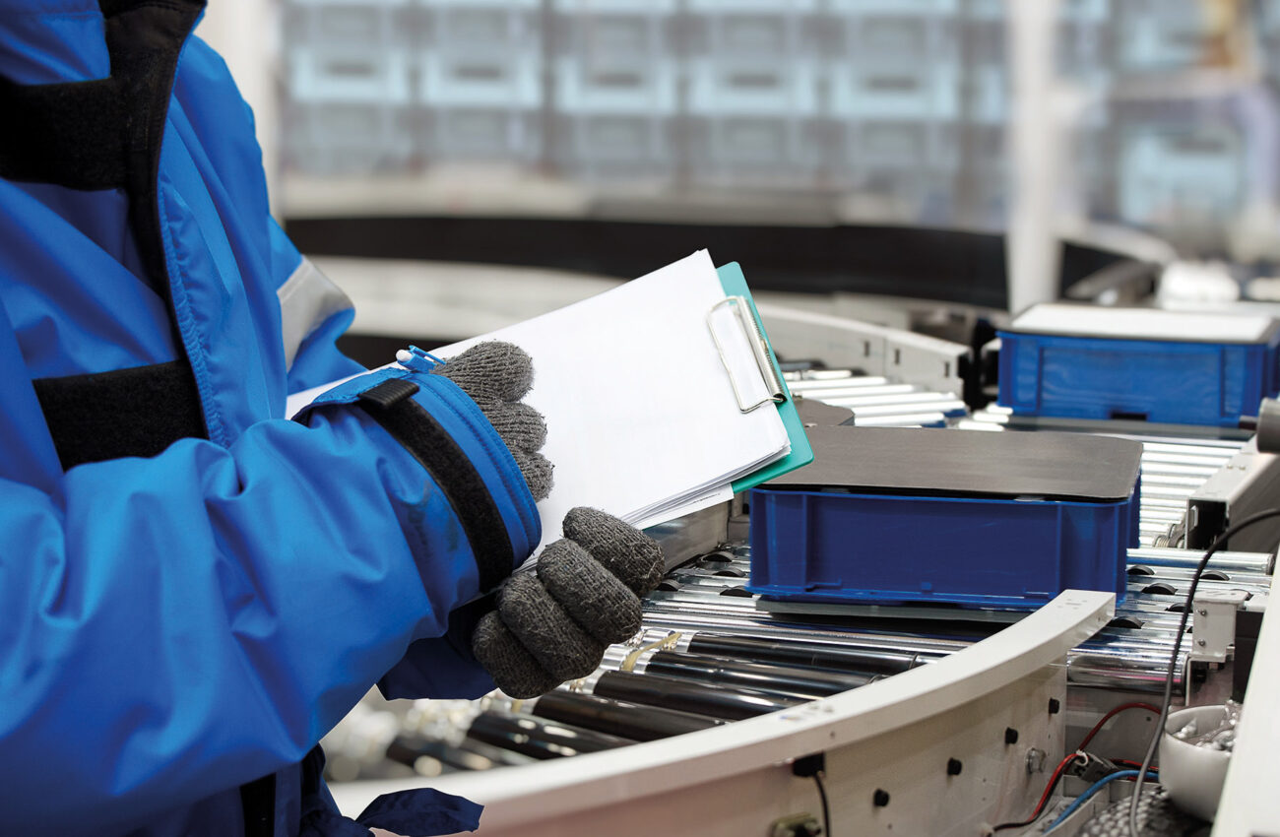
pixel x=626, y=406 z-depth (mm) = 1608
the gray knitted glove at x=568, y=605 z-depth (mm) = 1491
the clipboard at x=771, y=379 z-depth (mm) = 1582
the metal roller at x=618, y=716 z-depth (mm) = 2056
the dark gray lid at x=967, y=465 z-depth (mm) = 2354
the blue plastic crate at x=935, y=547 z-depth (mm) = 2278
